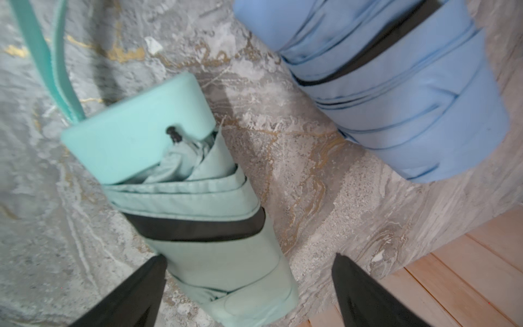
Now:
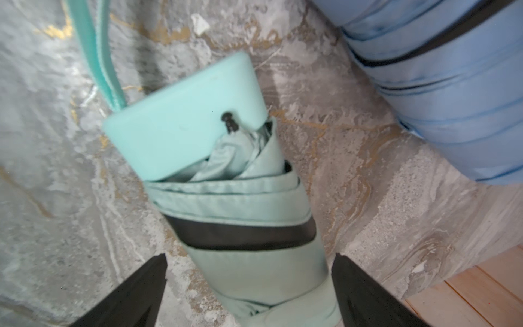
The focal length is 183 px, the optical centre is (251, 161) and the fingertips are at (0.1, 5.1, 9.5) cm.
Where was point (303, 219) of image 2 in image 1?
[248, 214]
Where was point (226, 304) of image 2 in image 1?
[188, 292]
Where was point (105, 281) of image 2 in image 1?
[75, 278]
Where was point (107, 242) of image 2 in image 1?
[75, 241]
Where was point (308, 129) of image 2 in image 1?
[262, 135]
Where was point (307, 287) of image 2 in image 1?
[261, 274]
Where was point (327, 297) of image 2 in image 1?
[281, 282]
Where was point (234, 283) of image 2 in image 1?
[193, 271]
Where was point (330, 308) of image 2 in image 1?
[286, 293]
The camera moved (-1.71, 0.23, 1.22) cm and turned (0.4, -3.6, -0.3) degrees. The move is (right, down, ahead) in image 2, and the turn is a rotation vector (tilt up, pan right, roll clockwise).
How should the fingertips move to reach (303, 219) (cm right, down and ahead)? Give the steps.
Match in image 1: (248, 214)
Lens distortion: small
Corrected for the turn = (248, 214) rotated by (-0.4, 3.6, 0.3) degrees = (259, 215)
Disparity in x = 259 - 303 = -44 px
Pixels from centre = 259 - 251 = 8 px
Depth = (focal length * move right - pixels from centre * move ahead) / disparity = (183 * (-1.71) - 8 * 1.22) / (-44) = (-312.93 - 9.76) / (-44) = -322.69 / (-44) = 7.3 cm
Right of the camera = (x - centre x) * depth / focal length = (303 - 251) * 7.3 / 183 = 2.1 cm
Down from the camera = (y - centre y) * depth / focal length = (219 - 161) * 7.3 / 183 = 2.3 cm
Offset = (right, down, depth) - fingertips = (2.1, 2.3, 7.3) - (0.1, 5.1, 9.5) = (2.0, -2.8, -2.2) cm
Would the fingertips close on that exact spot? no
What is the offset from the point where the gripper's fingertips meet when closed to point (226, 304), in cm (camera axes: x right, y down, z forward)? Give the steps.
Match in image 1: (188, 292)
Lens distortion: small
Corrected for the turn = (188, 292) rotated by (-0.4, 3.6, 0.3) degrees = (200, 291)
Disparity in x = 200 - 226 = -26 px
Pixels from centre = 200 - 251 = -51 px
Depth = (focal length * move right - pixels from centre * move ahead) / disparity = (183 * (-1.71) - (-51) * 1.22) / (-26) = (-312.93 - (-62.22)) / (-26) = -250.71 / (-26) = 9.6 cm
Right of the camera: about -1.3 cm
Down from the camera: about 7.1 cm
Offset = (right, down, depth) - fingertips = (-1.3, 7.1, 9.6) - (0.1, 5.1, 9.5) = (-1.4, 2.0, 0.1) cm
Would the fingertips close on that exact spot? no
